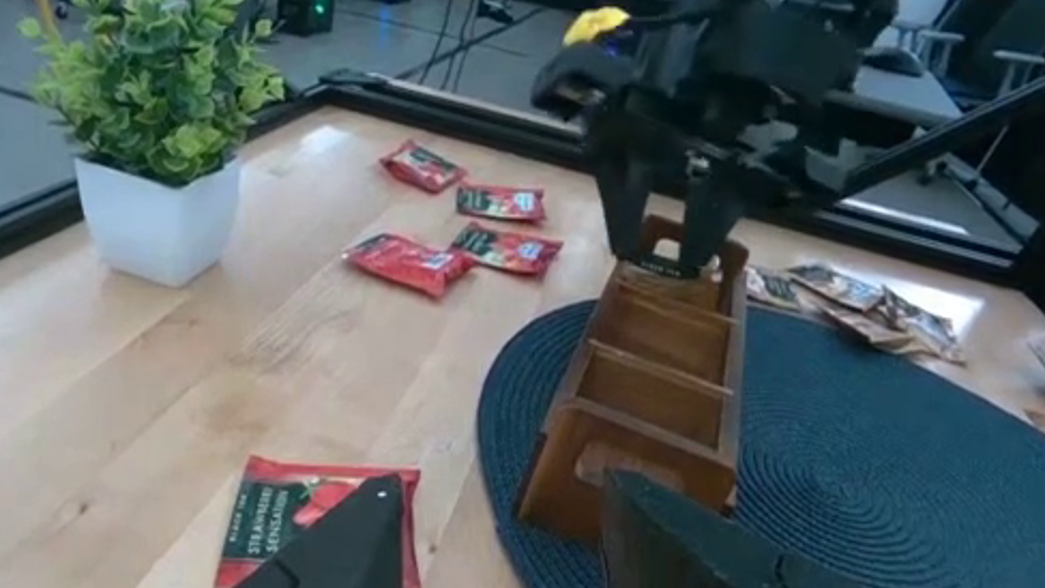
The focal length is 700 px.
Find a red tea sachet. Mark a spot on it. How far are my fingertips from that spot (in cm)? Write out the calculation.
Where the fingertips would meet: pixel (497, 488), depth ≈ 11.0 cm
Red tea sachet: pixel (516, 252), depth ≈ 52.0 cm
Forward = object depth - fingertip depth = 52.0 - 11.0 = 41.0 cm
Right of the fingertips ≈ 5.2 cm
Down from the fingertips ≈ -10.5 cm
Straight-line distance = sqrt(forward^2 + right^2 + down^2) = sqrt(41.0^2 + 5.2^2 + (-10.5)^2) = 42.6 cm
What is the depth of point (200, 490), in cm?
29.1
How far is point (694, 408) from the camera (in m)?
0.30
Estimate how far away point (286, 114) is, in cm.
68.7
